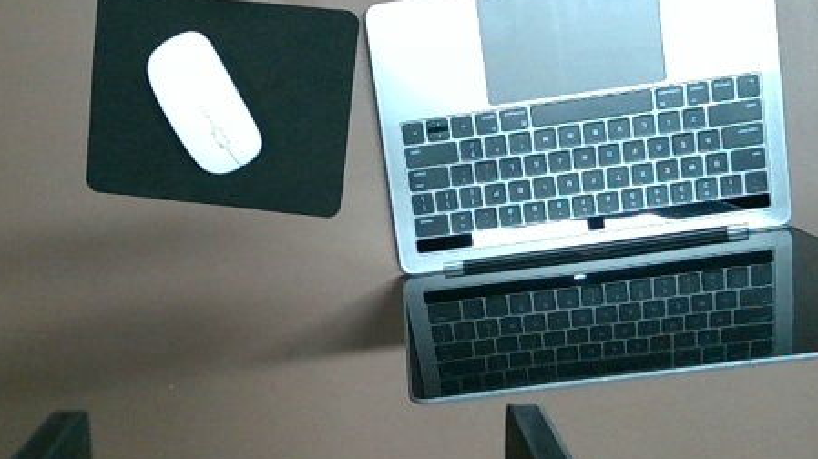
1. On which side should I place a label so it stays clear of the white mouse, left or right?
right
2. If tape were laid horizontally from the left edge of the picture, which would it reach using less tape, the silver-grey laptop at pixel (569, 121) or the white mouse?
the white mouse
